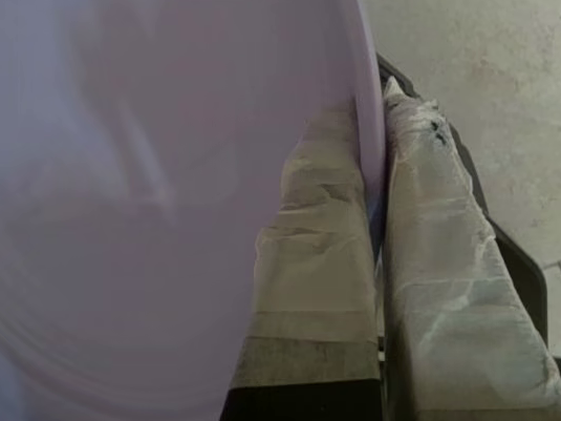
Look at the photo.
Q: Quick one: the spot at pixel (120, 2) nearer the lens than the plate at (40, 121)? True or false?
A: True
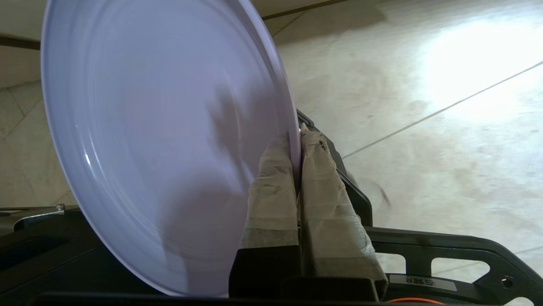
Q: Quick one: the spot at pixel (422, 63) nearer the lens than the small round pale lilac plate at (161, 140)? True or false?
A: False
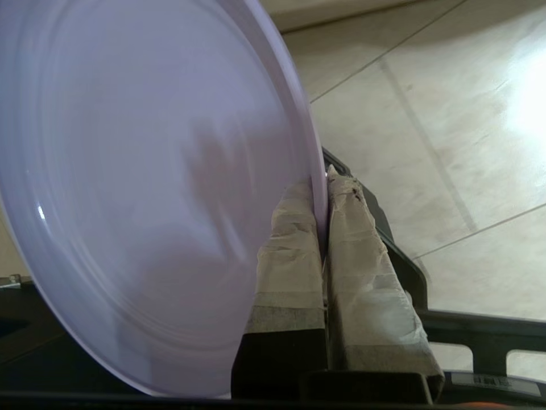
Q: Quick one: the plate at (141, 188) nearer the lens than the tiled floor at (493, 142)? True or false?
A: True
